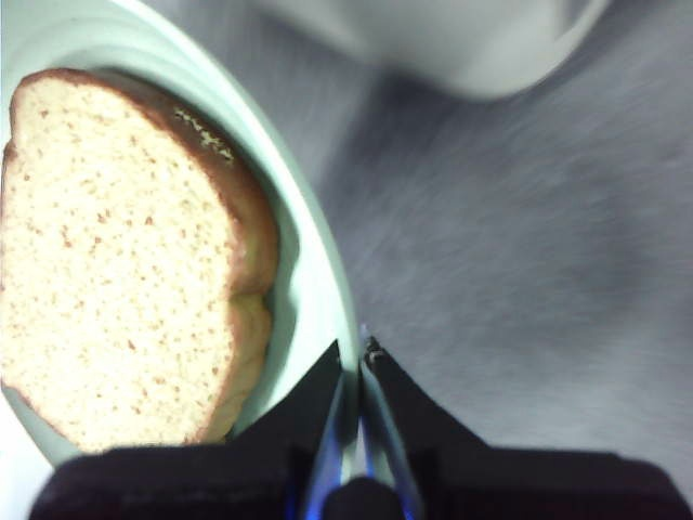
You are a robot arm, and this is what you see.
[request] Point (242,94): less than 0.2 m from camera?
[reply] Yes.
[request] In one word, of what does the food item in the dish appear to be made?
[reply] Bread
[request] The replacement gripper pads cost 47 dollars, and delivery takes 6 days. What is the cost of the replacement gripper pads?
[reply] The replacement gripper pads cost 47 dollars.
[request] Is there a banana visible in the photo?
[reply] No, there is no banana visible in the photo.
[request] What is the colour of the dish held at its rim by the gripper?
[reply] Pale green
